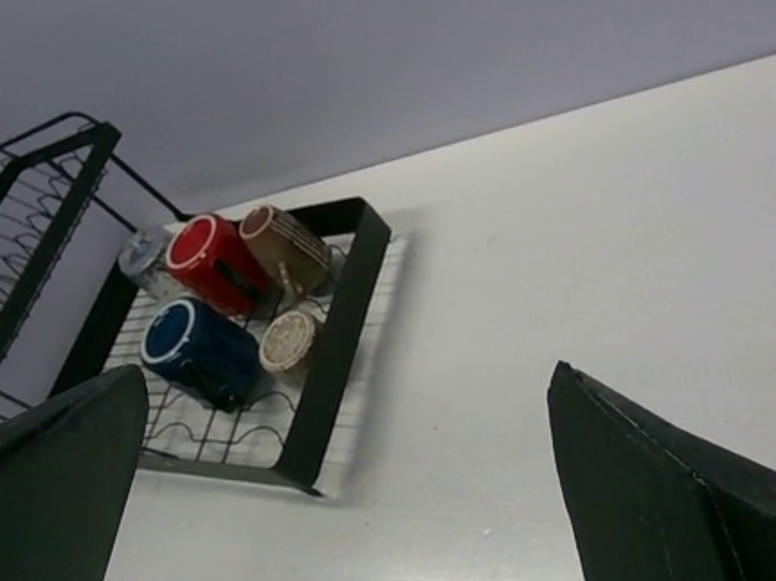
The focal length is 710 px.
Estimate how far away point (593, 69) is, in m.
0.649
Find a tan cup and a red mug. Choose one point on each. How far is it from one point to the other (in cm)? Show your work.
Tan cup: pixel (292, 254), depth ≈ 70.4 cm
Red mug: pixel (213, 263), depth ≈ 71.9 cm
Difference across the image ≈ 8.3 cm
Depth difference = 71.9 − 70.4 = 1.5 cm
Total distance = √(difference across the image² + depth difference²) = √(8.3² + 1.5²) = 8.4 cm
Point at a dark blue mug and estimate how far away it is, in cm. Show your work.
Pixel: (197, 349)
Edges: (154, 321), (252, 384)
Apparent size = √((252 − 154)² + (384 − 321)²) = 117 px
Actual size ≈ 11.6 cm
Depth = focal length × actual size / apparent size = 710 × 11.6 / 117 = 70.4 cm
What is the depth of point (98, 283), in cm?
101.1
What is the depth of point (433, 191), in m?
0.749
